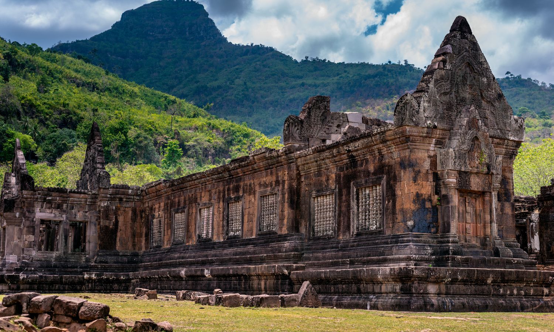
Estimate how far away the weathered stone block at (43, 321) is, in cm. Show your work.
Endpoints: (42, 313), (42, 328)
Real size ~ 21.5 cm
Size in the image = 328 - 313 = 15 px
Focal length ~ 710 px
Distance from the camera = focal length * real size / size in the image = 710 * 21.5 / 15 = 1017.7 cm
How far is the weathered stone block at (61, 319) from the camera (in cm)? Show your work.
Endpoints: (52, 317), (73, 320)
Real size ~ 30.6 cm
Size in the image = sqrt((73 - 52)**2 + (320 - 317)**2) = 21 px
Distance from the camera = focal length * real size / size in the image = 710 * 30.6 / 21 = 1034.6 cm
